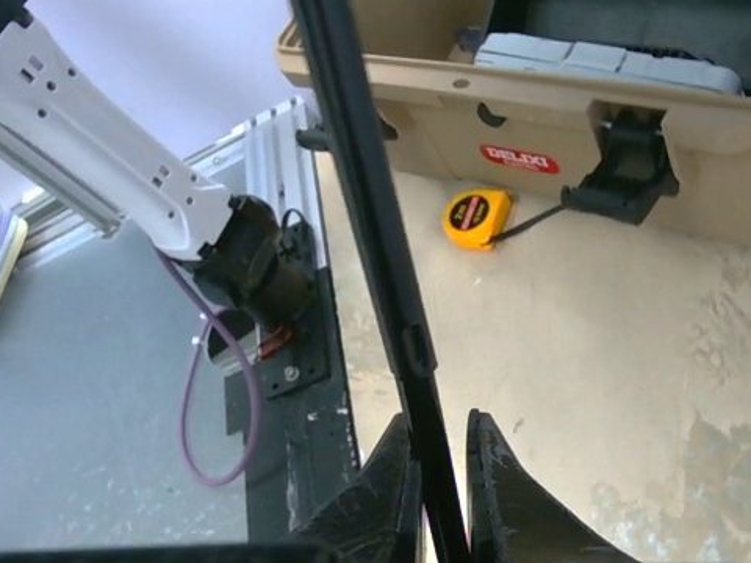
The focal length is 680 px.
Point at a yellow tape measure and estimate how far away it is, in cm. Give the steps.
Position in the image: (476, 215)
Edges: (443, 219), (507, 219)
Apparent size = 507 - 443 = 64 px
Physical size ≈ 6.2 cm
Distance = focal length * physical size / apparent size = 680 * 6.2 / 64 = 65.9 cm
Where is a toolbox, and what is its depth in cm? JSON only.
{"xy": [654, 154], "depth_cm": 42.5}
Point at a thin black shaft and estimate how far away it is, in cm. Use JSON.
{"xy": [346, 94], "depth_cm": 8.3}
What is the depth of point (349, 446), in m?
0.59
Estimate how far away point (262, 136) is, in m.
0.84
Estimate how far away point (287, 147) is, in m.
0.81
